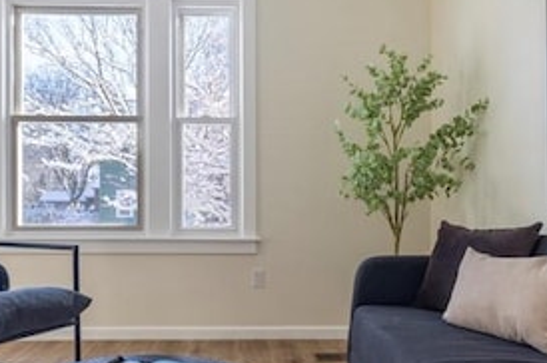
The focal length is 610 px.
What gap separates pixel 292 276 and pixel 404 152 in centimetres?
122

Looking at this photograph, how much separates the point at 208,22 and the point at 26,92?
1251mm

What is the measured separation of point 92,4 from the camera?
397cm

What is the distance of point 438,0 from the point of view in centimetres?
388

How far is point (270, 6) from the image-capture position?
155 inches

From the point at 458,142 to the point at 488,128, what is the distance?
24 centimetres

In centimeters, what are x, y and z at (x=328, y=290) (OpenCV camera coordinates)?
(36, 70, 388)

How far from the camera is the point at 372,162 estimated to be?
3.06 metres

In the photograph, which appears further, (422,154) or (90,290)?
(90,290)

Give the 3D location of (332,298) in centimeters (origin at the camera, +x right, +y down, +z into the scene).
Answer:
(38, 76, 388)

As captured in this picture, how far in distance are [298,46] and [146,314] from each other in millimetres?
1962

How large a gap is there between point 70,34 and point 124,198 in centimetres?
111

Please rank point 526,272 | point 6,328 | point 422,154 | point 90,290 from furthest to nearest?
point 90,290
point 422,154
point 6,328
point 526,272

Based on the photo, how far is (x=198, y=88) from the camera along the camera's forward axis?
400 cm

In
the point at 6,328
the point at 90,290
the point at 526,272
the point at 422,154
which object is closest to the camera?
the point at 526,272

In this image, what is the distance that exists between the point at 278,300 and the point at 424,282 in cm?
147

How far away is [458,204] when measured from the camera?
3524 mm

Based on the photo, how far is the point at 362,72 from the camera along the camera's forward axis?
393cm

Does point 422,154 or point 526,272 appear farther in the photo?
point 422,154

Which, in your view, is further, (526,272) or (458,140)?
(458,140)

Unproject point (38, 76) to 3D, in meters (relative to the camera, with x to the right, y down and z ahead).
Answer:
(-1.50, -0.67, 3.97)

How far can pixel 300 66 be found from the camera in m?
3.93

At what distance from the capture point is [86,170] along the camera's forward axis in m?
3.95
